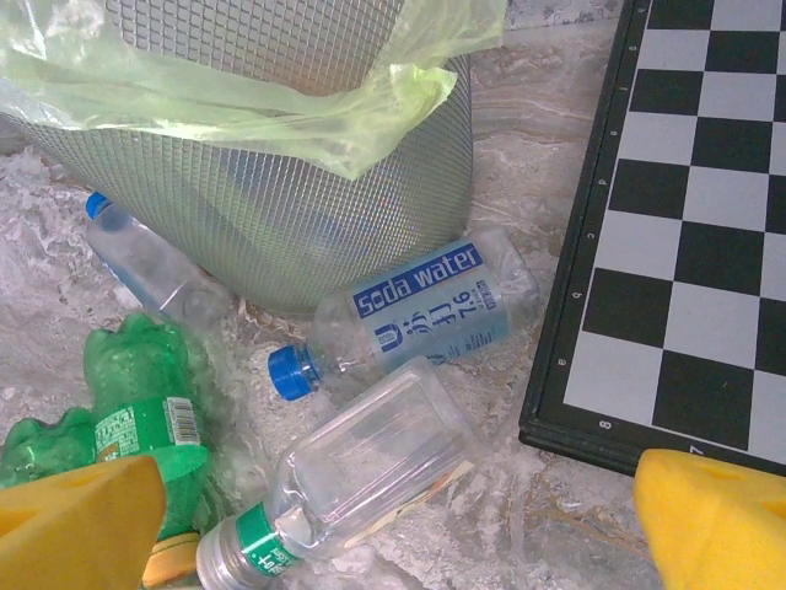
<question>Is it wrong to say the green bottle at column 145, row 411 isn't to the left of the blue-capped bottle at column 459, row 298?</question>
<answer>yes</answer>
<question>If you slide a card upward over the picture from the bottom, which of the green bottle at column 145, row 411 or the blue-capped bottle at column 459, row 298 disappears sooner?</question>
<answer>the green bottle</answer>
<question>If I exchange the positions of the green bottle at column 145, row 411 and the blue-capped bottle at column 459, row 298, which way does the blue-capped bottle at column 459, row 298 travel in this photo, left or right?</question>
<answer>left</answer>
<question>After the wrist spins the camera 180 degrees about its viewing axis, where does the black-and-white chequered board at column 661, row 353 appear, left or right?</question>
<answer>left</answer>
<question>In pixel coordinates with the origin at the top-left and y increasing downward, which has the larger y value: the blue-capped bottle at column 459, row 298 or the green bottle at column 145, row 411?</question>
<answer>the green bottle</answer>
